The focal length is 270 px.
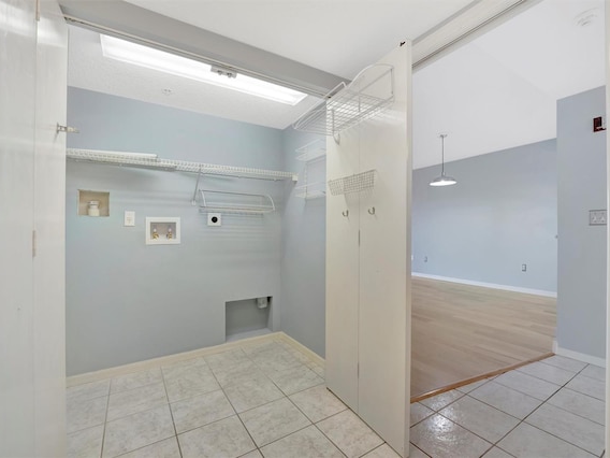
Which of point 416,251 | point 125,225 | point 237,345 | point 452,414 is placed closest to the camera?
point 452,414

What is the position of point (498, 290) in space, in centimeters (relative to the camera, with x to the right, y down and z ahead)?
(380, 120, 510)

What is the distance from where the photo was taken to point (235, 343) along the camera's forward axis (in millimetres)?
2828

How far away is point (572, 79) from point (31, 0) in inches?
136

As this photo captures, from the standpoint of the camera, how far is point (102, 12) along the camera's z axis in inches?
53.1

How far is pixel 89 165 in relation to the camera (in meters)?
2.28

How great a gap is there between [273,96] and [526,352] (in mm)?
3360

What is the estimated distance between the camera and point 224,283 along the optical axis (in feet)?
9.23

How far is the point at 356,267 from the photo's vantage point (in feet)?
5.79

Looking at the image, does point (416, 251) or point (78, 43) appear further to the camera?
point (416, 251)

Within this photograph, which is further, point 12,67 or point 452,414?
point 452,414

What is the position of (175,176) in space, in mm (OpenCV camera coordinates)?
(-1207, -490, 2590)

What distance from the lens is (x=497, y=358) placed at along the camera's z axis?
2.39 m

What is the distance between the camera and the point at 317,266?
8.15 feet

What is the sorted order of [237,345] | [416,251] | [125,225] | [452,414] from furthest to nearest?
[416,251], [237,345], [125,225], [452,414]

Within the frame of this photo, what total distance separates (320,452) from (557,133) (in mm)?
3361

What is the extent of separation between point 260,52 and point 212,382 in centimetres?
242

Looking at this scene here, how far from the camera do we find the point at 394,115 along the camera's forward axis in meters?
1.44

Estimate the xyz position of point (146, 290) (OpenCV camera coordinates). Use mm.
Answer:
(-1408, 553, 2478)

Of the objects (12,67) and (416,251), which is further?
(416,251)

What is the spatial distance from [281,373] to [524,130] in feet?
16.3

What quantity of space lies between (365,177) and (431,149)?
4282mm

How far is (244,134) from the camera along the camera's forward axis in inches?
114
